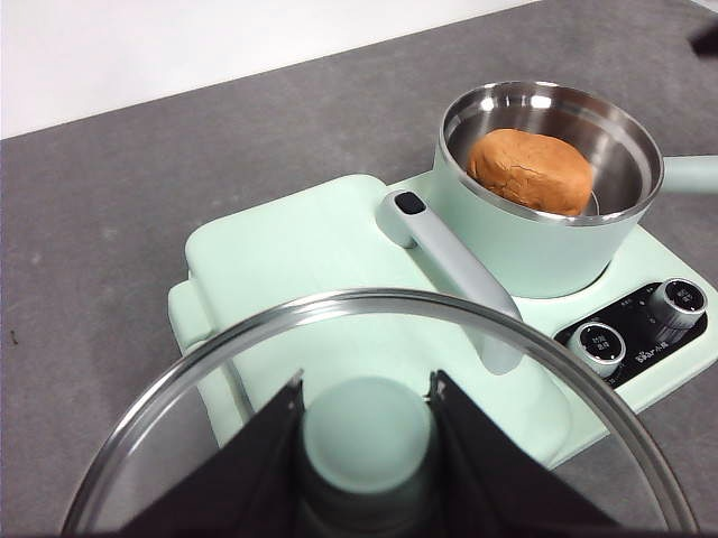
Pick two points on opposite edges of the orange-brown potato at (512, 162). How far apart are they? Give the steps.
Physical span ≈ 9.2 cm
Opposite edges: (469, 149), (592, 188)
Span in pixels = √((592 − 469)² + (188 − 149)²) = 129 px
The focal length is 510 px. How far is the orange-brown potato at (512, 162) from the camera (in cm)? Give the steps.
Distance from the camera = focal length × physical span ÷ span in pixels = 510 × 9.2 ÷ 129 = 36.4 cm
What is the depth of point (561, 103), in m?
0.413
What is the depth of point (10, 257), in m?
0.461
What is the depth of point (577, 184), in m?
0.353
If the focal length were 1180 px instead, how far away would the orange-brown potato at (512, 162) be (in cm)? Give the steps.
Distance from the camera = focal length × physical span ÷ span in pixels = 1180 × 9.2 ÷ 129 = 84.2 cm
